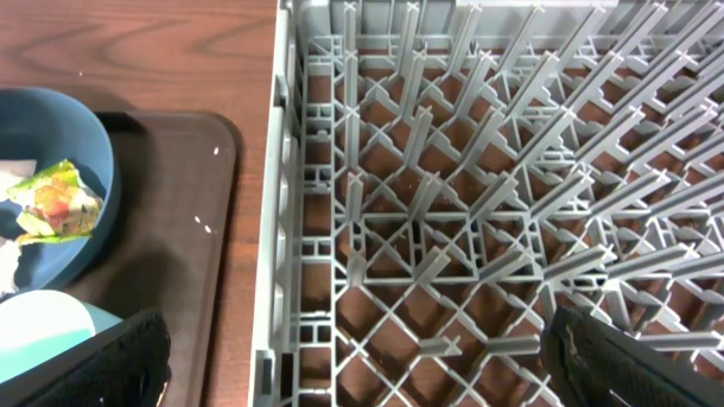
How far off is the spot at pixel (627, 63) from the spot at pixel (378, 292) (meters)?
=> 0.349 m
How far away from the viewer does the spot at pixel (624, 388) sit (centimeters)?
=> 7.0 cm
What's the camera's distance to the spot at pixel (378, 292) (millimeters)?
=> 311 mm
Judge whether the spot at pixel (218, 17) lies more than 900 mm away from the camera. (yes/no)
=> no
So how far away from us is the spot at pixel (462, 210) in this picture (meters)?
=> 0.335 m
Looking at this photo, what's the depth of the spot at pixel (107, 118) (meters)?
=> 0.361 m
